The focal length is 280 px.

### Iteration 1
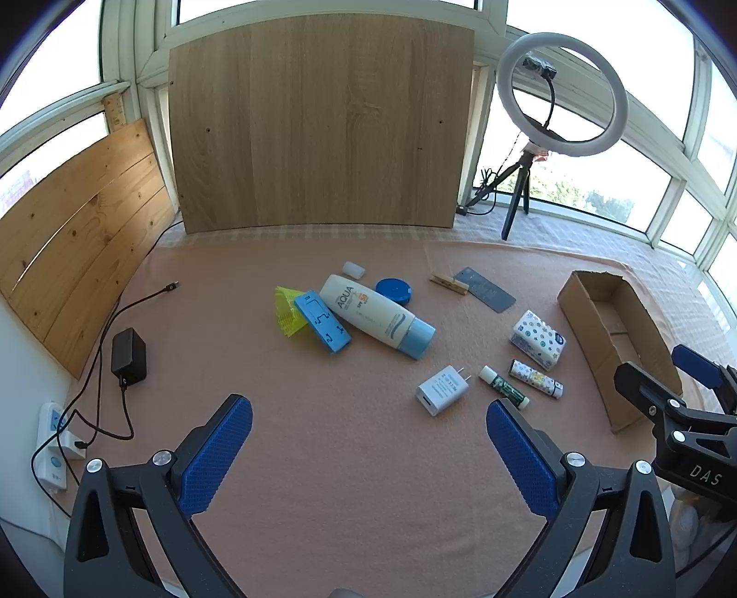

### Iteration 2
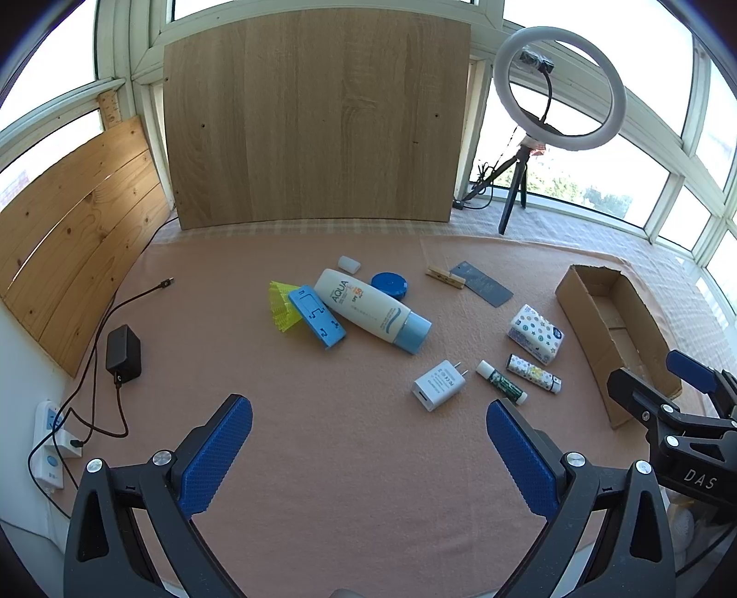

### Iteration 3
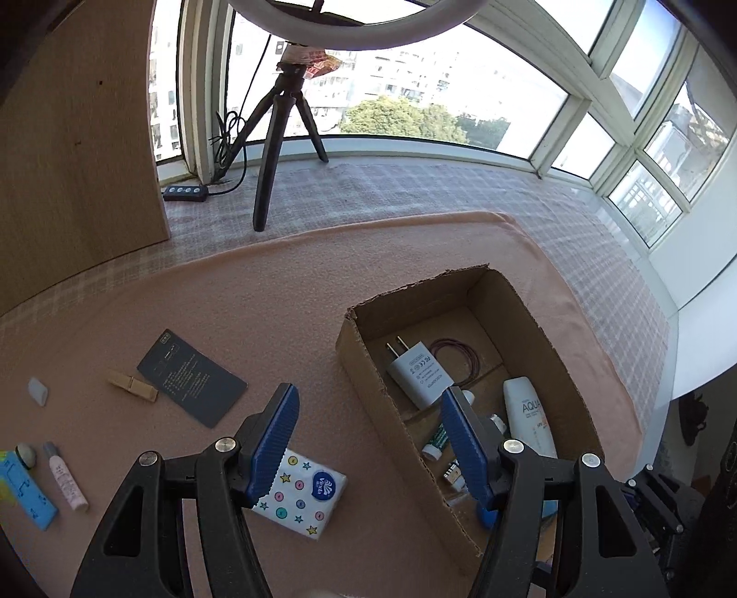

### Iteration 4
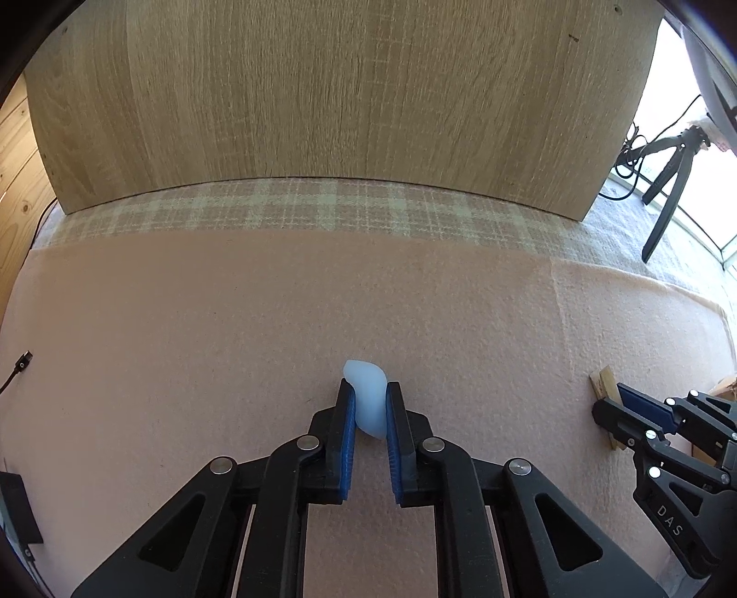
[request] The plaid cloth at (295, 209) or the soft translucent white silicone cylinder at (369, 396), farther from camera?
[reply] The plaid cloth
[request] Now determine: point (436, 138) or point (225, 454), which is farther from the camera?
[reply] Point (436, 138)
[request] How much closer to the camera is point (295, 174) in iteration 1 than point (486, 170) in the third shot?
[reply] 13.0 centimeters
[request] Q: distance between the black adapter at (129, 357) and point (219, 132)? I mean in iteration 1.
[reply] 39.9 centimeters
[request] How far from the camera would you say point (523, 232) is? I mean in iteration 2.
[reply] 54.0 centimeters
